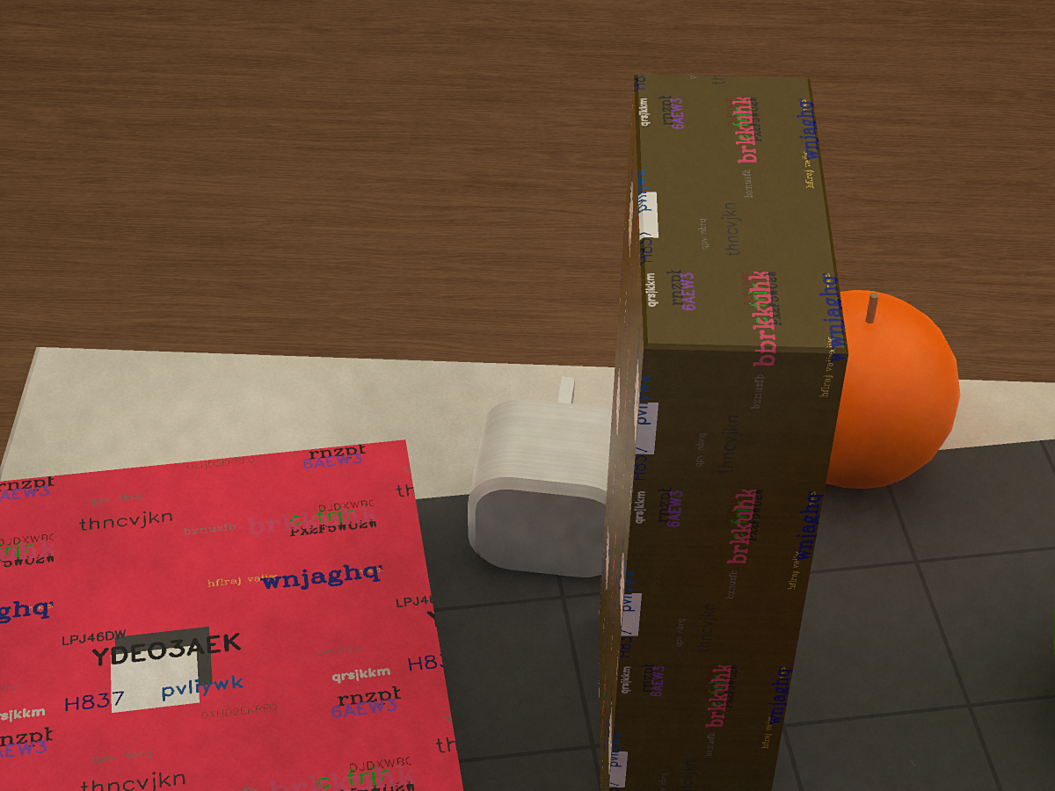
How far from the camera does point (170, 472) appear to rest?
1.918ft

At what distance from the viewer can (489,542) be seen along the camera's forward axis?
0.589 m

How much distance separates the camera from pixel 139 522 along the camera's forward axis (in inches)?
22.46

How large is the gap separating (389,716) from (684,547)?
128 mm

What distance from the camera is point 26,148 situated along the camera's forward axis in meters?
2.136

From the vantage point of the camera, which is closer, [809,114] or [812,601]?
[809,114]

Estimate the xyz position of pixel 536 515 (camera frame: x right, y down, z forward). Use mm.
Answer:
(3, 34, 578)

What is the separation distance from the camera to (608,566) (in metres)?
0.523

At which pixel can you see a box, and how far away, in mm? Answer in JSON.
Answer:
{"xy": [715, 430], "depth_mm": 404}

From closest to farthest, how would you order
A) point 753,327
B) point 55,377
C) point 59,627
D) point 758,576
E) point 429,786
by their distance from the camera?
point 753,327
point 758,576
point 429,786
point 59,627
point 55,377

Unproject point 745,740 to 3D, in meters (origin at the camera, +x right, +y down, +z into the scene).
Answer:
(0.051, 0.081, 0.477)

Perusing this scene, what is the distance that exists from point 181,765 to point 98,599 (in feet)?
0.200

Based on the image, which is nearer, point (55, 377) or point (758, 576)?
point (758, 576)

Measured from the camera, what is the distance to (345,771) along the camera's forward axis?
1.679 ft

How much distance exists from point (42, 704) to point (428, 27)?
6.074ft

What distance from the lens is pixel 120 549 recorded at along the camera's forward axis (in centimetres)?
56.3

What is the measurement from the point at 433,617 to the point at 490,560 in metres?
0.050

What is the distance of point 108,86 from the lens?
2217mm
